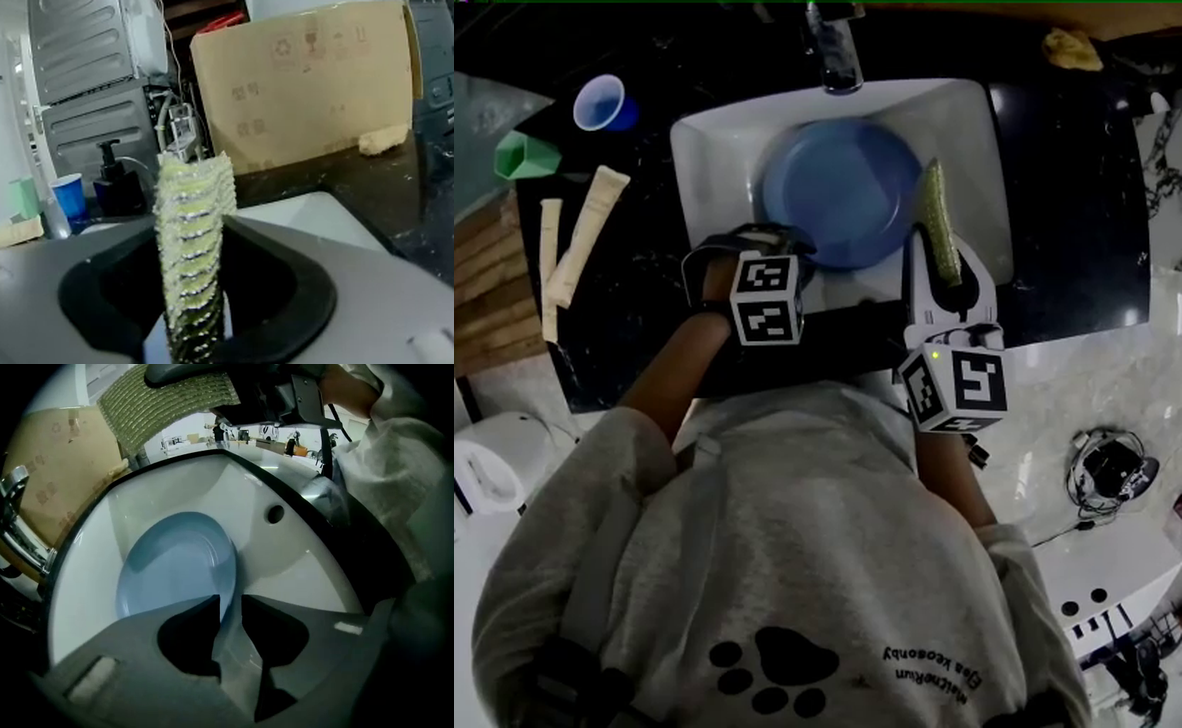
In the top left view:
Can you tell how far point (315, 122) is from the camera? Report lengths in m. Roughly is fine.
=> 0.39 m
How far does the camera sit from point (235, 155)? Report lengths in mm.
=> 424 mm
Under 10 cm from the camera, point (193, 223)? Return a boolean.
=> true
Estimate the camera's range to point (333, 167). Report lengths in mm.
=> 370 mm
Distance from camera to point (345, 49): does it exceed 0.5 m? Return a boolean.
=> false
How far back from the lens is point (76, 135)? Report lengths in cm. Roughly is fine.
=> 64 cm
